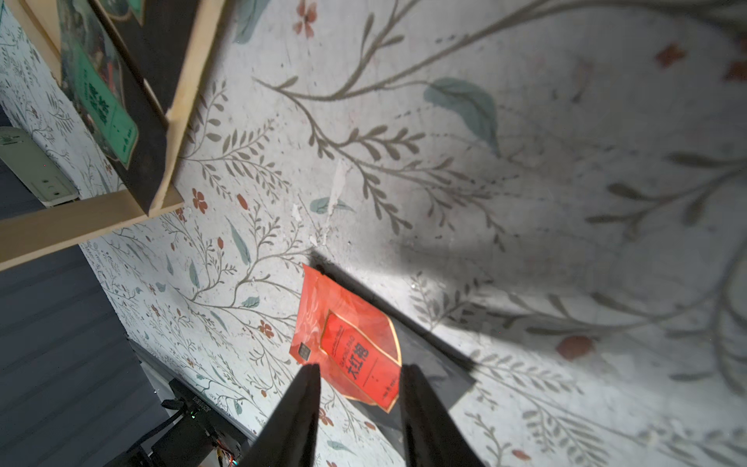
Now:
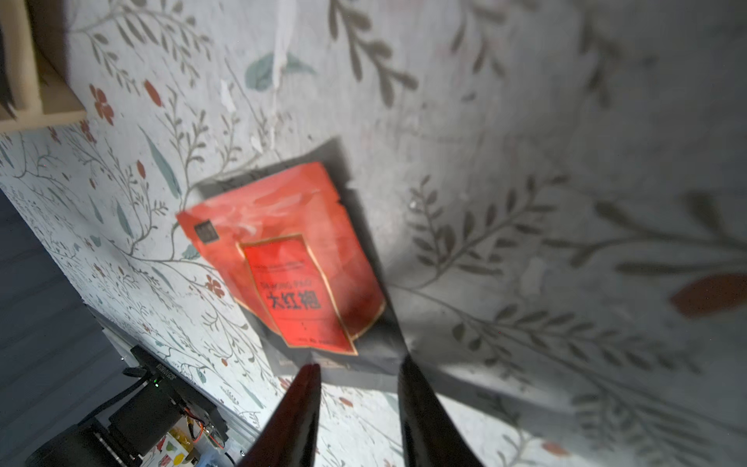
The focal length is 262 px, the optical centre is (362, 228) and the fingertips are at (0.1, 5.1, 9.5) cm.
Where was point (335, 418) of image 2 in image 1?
[360, 441]
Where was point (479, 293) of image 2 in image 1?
[457, 341]
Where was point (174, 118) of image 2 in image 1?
[255, 217]
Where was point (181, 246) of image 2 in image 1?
[242, 297]
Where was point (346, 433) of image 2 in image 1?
[370, 455]
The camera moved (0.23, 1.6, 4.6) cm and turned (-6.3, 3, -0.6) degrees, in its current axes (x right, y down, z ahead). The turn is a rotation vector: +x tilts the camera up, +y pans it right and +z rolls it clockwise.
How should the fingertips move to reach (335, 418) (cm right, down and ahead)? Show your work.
In image 1: (360, 441)
Lens distortion: small, but non-square pixels can throw off triangulation
Estimated depth ~ 14.7 cm
Right of the camera ~ -1.5 cm
Down from the camera ~ 9.9 cm
Offset = (right, down, depth) - fingertips = (-1.5, 9.9, 14.7) - (0.1, 5.1, 9.5) = (-1.6, 4.8, 5.2) cm
Would the fingertips close on that exact spot? no
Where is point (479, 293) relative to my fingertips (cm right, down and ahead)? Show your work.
In image 1: (457, 341)
Lens distortion: small
Corrected for the turn = (457, 341) rotated by (6.3, -3, 0.6) degrees = (437, 308)
Shift in x = 437 - 479 = -42 px
Pixels from centre = 437 - 362 = 75 px
Depth = (focal length * move right - pixels from centre * move ahead) / shift = (262 * 0.23 - 75 * 4.6) / (-42) = (60.26 - 345) / (-42) = -284.74 / (-42) = 6.8 cm
Right of the camera = (x - centre x) * depth / focal length = (479 - 362) * 6.8 / 262 = 3.0 cm
Down from the camera = (y - centre y) * depth / focal length = (293 - 228) * 6.8 / 262 = 1.7 cm
Offset = (right, down, depth) - fingertips = (3.0, 1.7, 6.8) - (0.1, 5.1, 9.5) = (2.9, -3.4, -2.7) cm
Would the fingertips close on that exact spot? no
